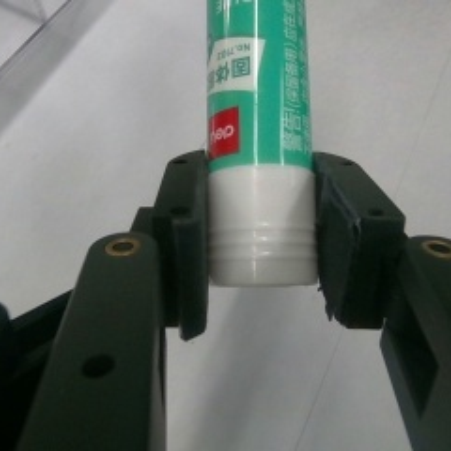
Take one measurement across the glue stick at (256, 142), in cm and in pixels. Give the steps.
Actual size ≈ 2.3 cm
Endpoints: (207, 143), (310, 141)
Size in pixels = √((310 - 207)² + (143 - 141)²) = 103 px
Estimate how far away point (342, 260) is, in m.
0.078
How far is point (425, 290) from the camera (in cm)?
6.3
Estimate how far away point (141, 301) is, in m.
0.059
